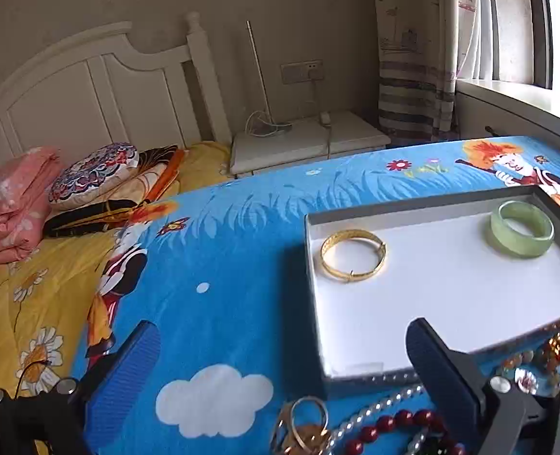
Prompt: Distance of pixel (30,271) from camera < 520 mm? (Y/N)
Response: N.

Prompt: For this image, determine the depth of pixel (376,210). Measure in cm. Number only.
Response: 28.0

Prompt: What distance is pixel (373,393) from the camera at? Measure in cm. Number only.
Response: 16.3

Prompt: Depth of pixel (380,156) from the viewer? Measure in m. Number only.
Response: 0.436

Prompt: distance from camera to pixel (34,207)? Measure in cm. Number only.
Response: 85.8

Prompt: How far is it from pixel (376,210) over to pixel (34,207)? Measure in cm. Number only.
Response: 119.3

